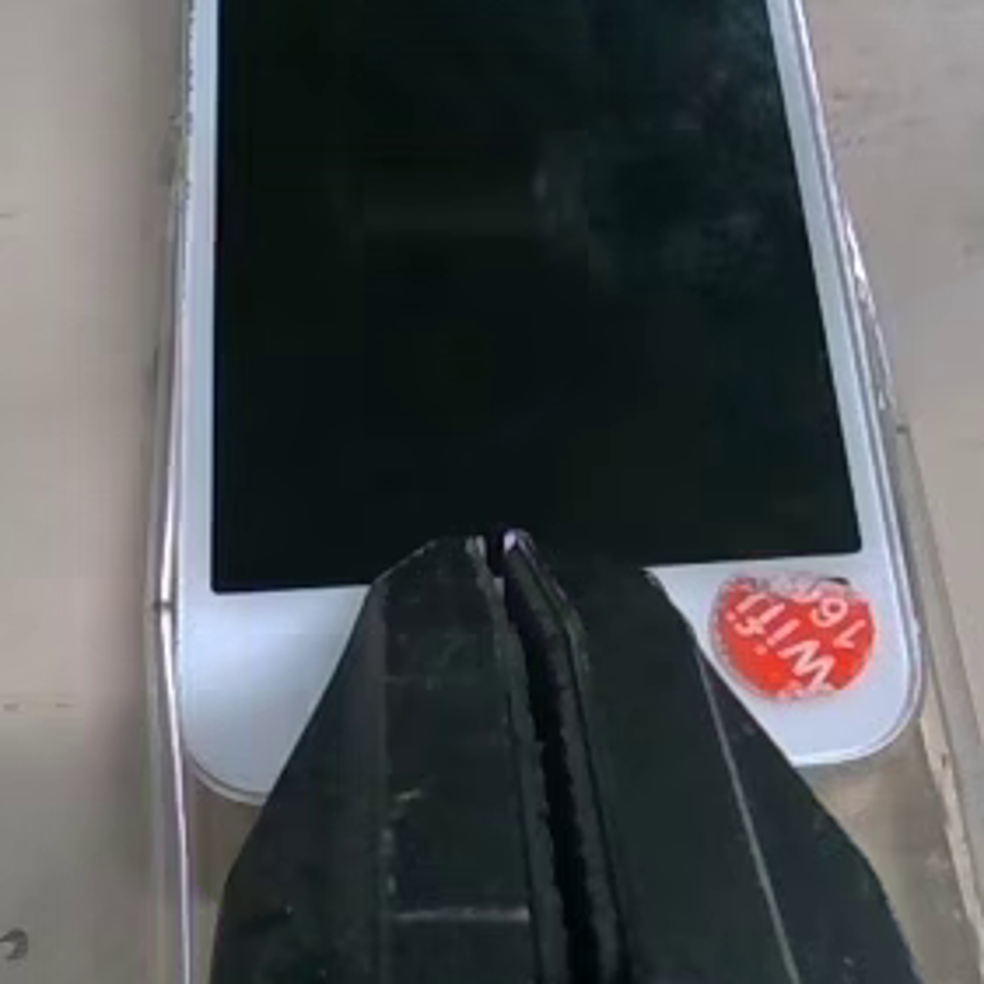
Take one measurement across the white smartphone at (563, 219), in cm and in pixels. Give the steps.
True size ≈ 5.8 cm
Edges: (178, 243), (839, 203)
Size in the image = √((839 - 178)² + (243 - 203)²) = 662 px
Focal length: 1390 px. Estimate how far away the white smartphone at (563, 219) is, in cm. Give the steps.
Distance = focal length × true size / size in the image = 1390 × 5.8 / 662 = 12.2 cm
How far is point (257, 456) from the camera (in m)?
0.115
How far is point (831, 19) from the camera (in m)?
0.138
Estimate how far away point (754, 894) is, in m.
0.062
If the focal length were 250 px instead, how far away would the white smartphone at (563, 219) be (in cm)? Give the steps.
Distance = focal length × true size / size in the image = 250 × 5.8 / 662 = 2.2 cm
